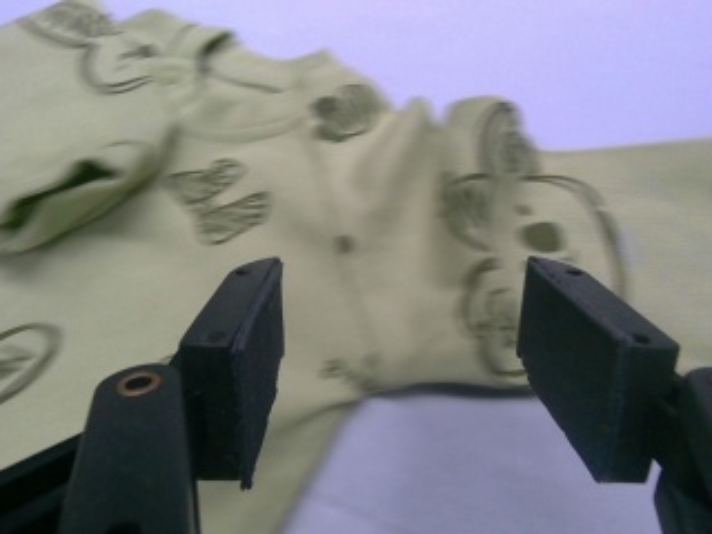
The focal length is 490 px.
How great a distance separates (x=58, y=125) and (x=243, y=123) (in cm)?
8.1

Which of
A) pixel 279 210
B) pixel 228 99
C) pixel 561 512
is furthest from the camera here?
pixel 228 99

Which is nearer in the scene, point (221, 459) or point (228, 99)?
point (221, 459)

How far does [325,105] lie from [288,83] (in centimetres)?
2.8

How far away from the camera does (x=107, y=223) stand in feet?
0.601

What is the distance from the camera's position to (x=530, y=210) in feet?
0.574

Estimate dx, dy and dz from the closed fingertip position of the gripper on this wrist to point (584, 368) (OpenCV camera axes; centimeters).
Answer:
(2.8, 1.0, -3.4)

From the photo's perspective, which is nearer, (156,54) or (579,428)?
(579,428)

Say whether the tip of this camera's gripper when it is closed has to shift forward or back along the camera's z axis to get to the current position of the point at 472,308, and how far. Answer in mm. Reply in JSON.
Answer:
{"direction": "forward", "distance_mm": 31}

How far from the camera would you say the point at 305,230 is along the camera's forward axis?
17.1 cm

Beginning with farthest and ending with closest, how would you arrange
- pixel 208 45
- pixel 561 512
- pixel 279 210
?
pixel 208 45 → pixel 279 210 → pixel 561 512

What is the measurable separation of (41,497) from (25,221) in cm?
13.1

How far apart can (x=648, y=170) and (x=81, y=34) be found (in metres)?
0.258

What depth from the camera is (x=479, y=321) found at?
5.53 inches

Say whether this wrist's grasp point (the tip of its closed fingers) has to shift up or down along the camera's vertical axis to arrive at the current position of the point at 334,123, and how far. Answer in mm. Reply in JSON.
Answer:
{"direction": "up", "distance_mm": 66}

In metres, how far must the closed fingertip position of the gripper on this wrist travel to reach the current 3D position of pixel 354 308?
0.042

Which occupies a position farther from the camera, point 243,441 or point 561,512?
point 561,512

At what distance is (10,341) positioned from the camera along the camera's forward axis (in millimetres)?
160

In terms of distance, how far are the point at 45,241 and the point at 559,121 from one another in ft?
0.670

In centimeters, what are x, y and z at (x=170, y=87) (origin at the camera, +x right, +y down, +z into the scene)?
(-8.4, -8.1, 21.8)

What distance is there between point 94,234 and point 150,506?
15.9cm

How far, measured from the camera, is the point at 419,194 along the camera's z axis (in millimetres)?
177

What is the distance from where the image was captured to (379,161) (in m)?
0.182

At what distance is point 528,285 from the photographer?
9.7 centimetres

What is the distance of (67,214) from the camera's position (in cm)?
17.2

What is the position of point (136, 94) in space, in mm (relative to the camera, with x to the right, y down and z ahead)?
(-98, -77, 216)

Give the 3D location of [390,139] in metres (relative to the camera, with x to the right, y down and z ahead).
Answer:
(0.013, -0.049, 0.187)
